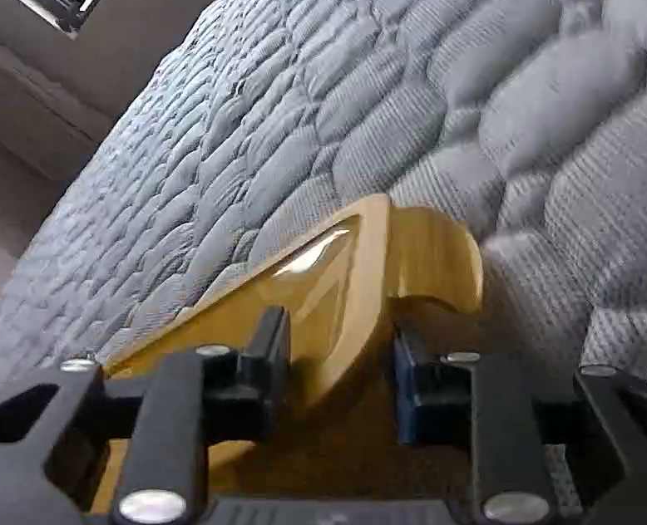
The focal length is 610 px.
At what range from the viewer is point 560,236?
0.571ft

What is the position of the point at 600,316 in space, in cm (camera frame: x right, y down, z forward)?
(7.1, 1.5, 14.9)

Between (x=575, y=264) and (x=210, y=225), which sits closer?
(x=575, y=264)

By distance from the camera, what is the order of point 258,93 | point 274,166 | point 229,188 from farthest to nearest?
point 258,93 > point 229,188 > point 274,166

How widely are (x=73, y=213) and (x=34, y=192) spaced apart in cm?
127.6

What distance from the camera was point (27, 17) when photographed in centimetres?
193.9

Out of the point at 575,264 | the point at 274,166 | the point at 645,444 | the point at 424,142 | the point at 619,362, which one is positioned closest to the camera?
the point at 645,444

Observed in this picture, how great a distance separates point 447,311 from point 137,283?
40.5cm

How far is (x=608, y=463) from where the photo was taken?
70 millimetres

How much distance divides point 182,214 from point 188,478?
458 mm

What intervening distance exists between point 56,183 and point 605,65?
7.652 ft

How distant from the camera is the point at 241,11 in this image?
0.863m

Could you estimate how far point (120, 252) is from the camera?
0.617m

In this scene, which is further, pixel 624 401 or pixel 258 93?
pixel 258 93

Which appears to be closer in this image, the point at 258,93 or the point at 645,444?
the point at 645,444

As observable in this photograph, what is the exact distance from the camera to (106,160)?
1142 mm

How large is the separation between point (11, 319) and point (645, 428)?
3.908ft

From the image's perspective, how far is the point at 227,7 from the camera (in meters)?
1.015

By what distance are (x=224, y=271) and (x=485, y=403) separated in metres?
0.290

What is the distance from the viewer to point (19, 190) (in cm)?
212.9

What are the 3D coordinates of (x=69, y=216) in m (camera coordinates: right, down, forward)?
(-0.486, -0.079, 1.117)

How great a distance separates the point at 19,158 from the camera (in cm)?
216.5

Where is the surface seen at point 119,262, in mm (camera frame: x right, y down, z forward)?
(-205, 3, 601)
